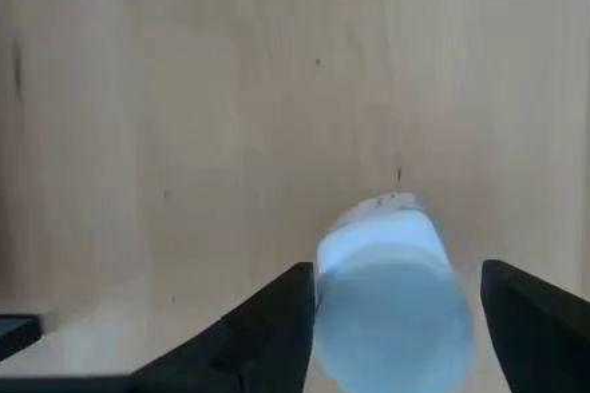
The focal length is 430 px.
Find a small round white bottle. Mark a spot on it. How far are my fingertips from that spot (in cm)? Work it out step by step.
Where the fingertips would meet: pixel (398, 285), depth ≈ 10.9 cm
Small round white bottle: pixel (391, 306), depth ≈ 10.2 cm
Ahead = object depth - fingertip depth = 10.2 - 10.9 = -0.7 cm
Right of the fingertips ≈ -0.2 cm
Down from the fingertips ≈ 0.4 cm
Total distance = √(ahead² + right² + down²) = √((-0.7)² + (-0.2)² + 0.4²) = 0.8 cm
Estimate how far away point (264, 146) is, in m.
0.179
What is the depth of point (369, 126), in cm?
17.4
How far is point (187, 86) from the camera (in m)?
0.177
